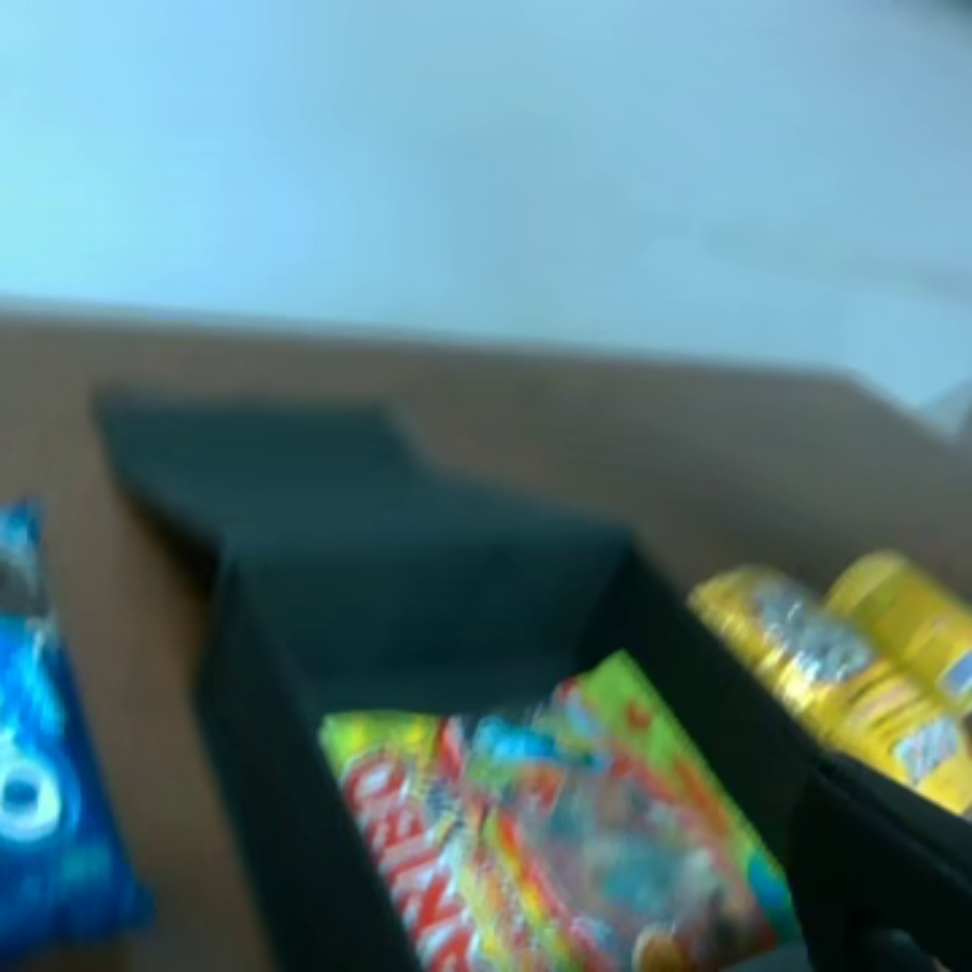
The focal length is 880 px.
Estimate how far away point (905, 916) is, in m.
0.075
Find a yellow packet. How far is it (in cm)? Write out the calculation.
Position in the image: (932, 635)
Endpoints: (897, 662), (951, 595)
Span in the image = √((951 − 897)² + (662 − 595)²) = 86 px
Real span ≈ 5.0 cm
Distance from the camera = focal length × real span / span in the image = 880 × 5.0 / 86 = 51.2 cm
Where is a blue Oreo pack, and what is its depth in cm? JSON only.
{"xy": [58, 892], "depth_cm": 24.5}
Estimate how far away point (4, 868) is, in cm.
24.5
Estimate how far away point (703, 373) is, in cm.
89.1
